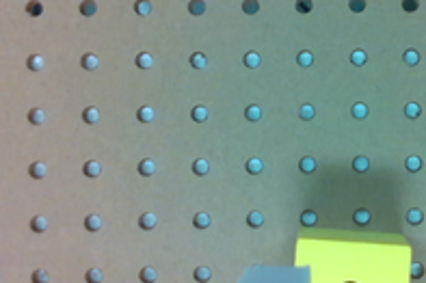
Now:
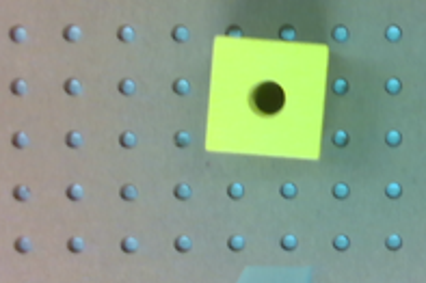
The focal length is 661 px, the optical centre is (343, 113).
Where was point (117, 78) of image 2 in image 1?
[193, 266]
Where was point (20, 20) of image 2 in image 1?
[95, 208]
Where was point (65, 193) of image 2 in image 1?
out of view
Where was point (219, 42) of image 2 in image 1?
[301, 244]
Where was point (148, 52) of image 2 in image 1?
[223, 239]
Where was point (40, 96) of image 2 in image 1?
out of view
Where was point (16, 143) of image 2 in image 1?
out of view
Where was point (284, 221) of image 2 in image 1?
out of view
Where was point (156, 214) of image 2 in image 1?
out of view
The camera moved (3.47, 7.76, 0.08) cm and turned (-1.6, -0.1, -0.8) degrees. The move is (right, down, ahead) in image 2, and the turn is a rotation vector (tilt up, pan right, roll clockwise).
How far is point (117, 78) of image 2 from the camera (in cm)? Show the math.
In image 1: (193, 266)
Lens distortion: small
Without the rotation = (193, 266) rotated by (1.6, 0.1, 0.8) degrees = (193, 245)
Disparity in y = 245 - 78 = 167 px
Pixels from centre = 245 - 113 = 132 px
Depth = (focal length × move down - pixels from centre × move ahead) / disparity = (661 × 7.76 - 132 × 0.08) / 167 = (5129.36 - 10.56) / 167 = 5118.8 / 167 = 30.7 cm
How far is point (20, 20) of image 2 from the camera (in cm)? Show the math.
In image 1: (95, 208)
Lens distortion: small
Without the rotation = (95, 208) rotated by (1.6, 0.1, 0.8) degrees = (96, 186)
Disparity in y = 186 - 20 = 166 px
Pixels from centre = 186 - 113 = 73 px
Depth = (focal length × move down - pixels from centre × move ahead) / disparity = (661 × 7.76 - 73 × 0.08) / 166 = (5129.36 - 5.84) / 166 = 5123.52 / 166 = 30.9 cm
